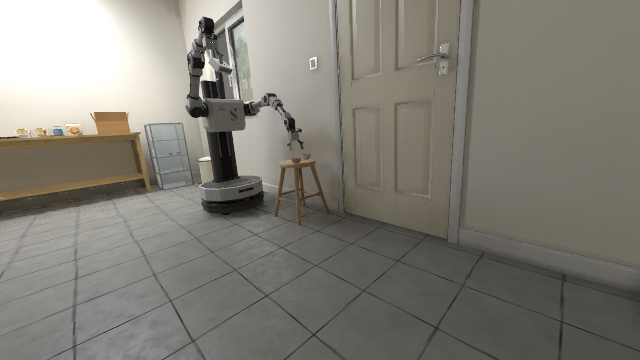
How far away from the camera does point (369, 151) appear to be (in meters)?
1.70

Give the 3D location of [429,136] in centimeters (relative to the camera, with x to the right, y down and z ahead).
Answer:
(63.4, -25.2, 139.0)

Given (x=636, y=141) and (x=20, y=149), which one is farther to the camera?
(x=20, y=149)

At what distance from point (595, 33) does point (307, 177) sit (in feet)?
6.03

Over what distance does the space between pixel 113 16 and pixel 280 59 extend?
2724 millimetres

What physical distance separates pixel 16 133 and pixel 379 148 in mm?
3778

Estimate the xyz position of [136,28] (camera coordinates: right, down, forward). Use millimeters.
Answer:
(-2525, -2085, 3303)

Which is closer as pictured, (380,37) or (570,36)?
(570,36)

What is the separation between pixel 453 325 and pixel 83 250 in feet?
7.13

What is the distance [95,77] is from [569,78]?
450.7 cm

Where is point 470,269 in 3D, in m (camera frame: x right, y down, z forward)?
(0.712, 0.423, 1.135)

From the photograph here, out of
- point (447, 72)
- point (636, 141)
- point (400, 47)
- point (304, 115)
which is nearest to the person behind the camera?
point (636, 141)

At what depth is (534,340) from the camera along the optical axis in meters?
0.76

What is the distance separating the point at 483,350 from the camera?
29.08 inches

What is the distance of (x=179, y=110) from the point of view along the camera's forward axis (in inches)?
148.48

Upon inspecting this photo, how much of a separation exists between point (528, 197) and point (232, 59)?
3.16 meters

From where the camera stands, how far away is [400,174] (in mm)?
1563

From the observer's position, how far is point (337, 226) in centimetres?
171.6

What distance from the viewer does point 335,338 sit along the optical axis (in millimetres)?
813

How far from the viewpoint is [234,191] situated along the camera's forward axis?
79.53 inches

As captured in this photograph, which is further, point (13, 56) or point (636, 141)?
point (13, 56)

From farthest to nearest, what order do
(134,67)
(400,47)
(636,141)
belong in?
(134,67) → (400,47) → (636,141)

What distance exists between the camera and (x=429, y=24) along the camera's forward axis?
127.3 centimetres
